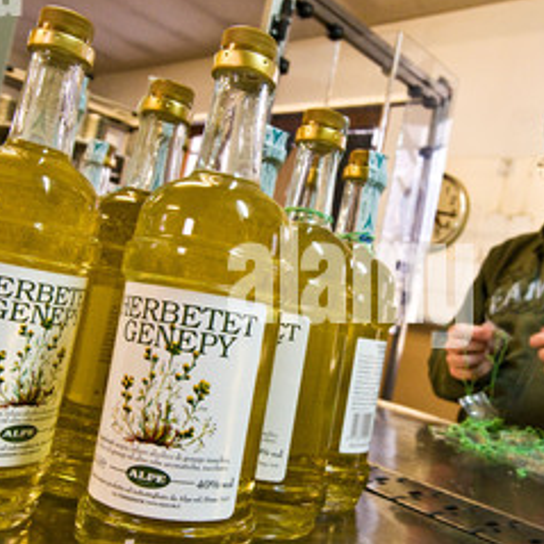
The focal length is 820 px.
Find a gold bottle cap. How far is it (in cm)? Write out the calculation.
Position in the image: (64, 33)
Endpoints: (39, 21), (92, 48)
Span in pixels = sqrt((92 - 39)^2 + (48 - 21)^2) = 59 px
True span ≈ 3.0 cm
Depth = focal length * true span / span in pixels = 820 * 3.0 / 59 = 41.7 cm
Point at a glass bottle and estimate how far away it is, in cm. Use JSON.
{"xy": [192, 360], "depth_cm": 38.6}
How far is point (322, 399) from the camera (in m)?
0.531
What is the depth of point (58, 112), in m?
0.438
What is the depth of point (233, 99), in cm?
43.5
